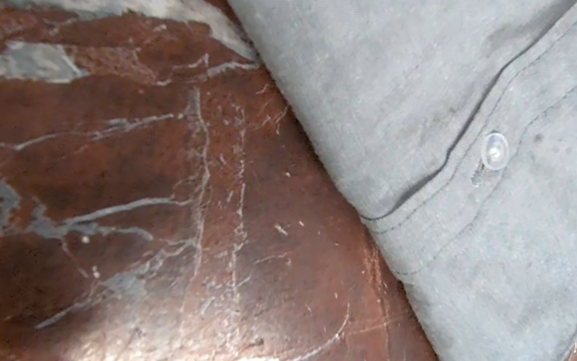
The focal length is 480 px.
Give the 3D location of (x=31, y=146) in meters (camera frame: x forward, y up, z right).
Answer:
(0.111, 0.007, -0.055)

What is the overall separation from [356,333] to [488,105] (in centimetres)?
8.7

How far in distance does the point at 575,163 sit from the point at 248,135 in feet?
0.460

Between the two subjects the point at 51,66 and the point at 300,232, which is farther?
the point at 300,232

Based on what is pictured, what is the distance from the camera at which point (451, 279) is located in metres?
0.163

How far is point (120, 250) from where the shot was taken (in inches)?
4.86

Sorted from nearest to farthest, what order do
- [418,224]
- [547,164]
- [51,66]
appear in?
[51,66] < [418,224] < [547,164]

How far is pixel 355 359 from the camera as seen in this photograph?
0.565 ft

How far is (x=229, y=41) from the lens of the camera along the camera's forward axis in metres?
0.130

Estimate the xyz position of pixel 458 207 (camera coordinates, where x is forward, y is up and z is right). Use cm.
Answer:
(15.4, -0.8, 5.7)

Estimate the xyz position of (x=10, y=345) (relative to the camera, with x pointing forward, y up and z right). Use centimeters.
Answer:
(11.4, -3.4, -6.1)

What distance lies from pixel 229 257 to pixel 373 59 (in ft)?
0.217

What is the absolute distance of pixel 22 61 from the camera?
0.353ft

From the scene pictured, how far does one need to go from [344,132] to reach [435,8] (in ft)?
0.144

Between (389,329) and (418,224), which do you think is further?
(389,329)

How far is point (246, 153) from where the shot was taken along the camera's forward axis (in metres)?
0.137

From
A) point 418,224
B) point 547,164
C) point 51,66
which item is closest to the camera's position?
point 51,66

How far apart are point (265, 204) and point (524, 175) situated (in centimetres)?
9.9

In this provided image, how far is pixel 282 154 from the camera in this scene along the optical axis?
0.144 meters

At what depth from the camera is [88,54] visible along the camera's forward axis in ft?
0.372

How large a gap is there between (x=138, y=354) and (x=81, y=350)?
0.014m

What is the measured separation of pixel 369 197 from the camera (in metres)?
0.140
